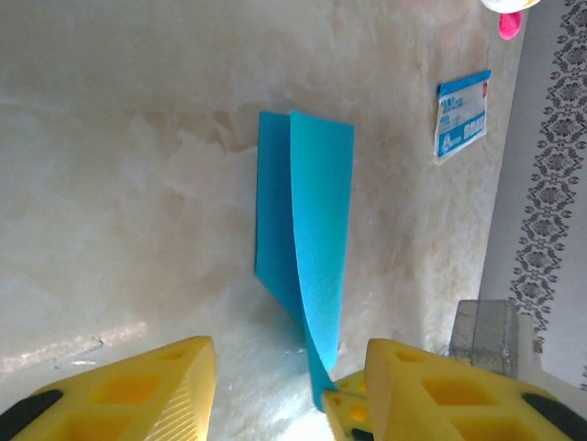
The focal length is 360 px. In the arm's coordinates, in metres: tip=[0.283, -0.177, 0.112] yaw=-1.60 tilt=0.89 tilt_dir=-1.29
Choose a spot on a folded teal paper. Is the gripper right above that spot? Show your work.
Folded teal paper: pixel (315, 212)
Where the gripper would land: (117, 269)
Gap right in the picture ≈ 0.136 m
Gap up in the picture ≈ 0.007 m
Picture right, in the arm's axes = (cos(yaw), sin(yaw)) = (cos(-1.60), sin(-1.60)) = (-0.029, -1.000)
Picture up, in the arm's axes = (-sin(yaw), cos(yaw)) = (1.000, -0.029)
Move = gap right · picture right + gap up · picture up = 0.136 · (-0.029, -1.000) + 0.007 · (1.000, -0.029) = (0.003, -0.136) m
New position = tip + move = (0.283, -0.177) + (0.003, -0.136) = (0.286, -0.313) m
Distance to move = √(0.003² + (-0.136)²) = 0.136 m
Lined up (within 0.02 m)? 0.136 ≥ 0.02, so no
